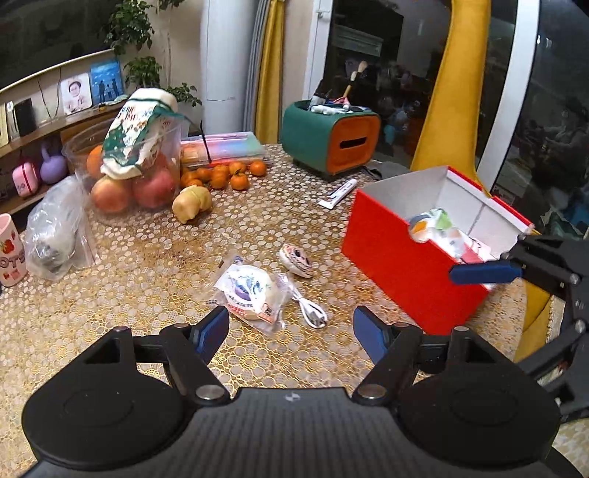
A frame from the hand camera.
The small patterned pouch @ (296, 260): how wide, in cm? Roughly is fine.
The real width of the small patterned pouch @ (296, 260) is roughly 3 cm.
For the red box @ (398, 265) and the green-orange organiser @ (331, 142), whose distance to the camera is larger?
When the red box @ (398, 265) and the green-orange organiser @ (331, 142) are compared by camera distance, the farther is the green-orange organiser.
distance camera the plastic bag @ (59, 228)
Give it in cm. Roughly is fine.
Looking through the camera, the plastic bag @ (59, 228) is about 30 cm away.
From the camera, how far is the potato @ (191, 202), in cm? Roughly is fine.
The range from the camera to the potato @ (191, 202) is 41 cm.
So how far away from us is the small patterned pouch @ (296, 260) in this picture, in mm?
Relative to the camera, the small patterned pouch @ (296, 260) sits at a depth of 341 mm.
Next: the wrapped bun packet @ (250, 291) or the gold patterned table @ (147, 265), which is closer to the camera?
Of the two, the wrapped bun packet @ (250, 291) and the gold patterned table @ (147, 265), the one nearest the camera is the wrapped bun packet.
